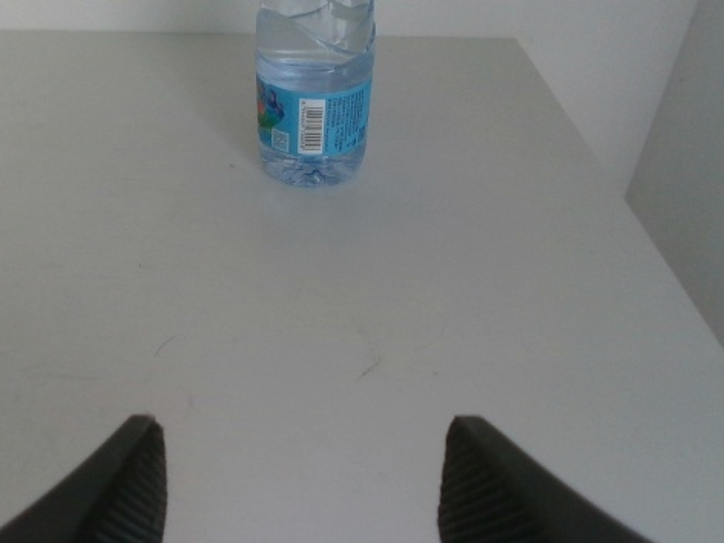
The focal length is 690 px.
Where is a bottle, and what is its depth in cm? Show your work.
Position in the image: (313, 55)
Edges: (258, 93), (370, 93)
Size in the image = 370 - 258 = 112 px
True size ≈ 6.1 cm
Distance from the camera = focal length × true size / size in the image = 690 × 6.1 / 112 = 37.6 cm
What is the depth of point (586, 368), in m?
0.30
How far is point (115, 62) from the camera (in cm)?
54.7
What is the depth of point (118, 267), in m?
0.35
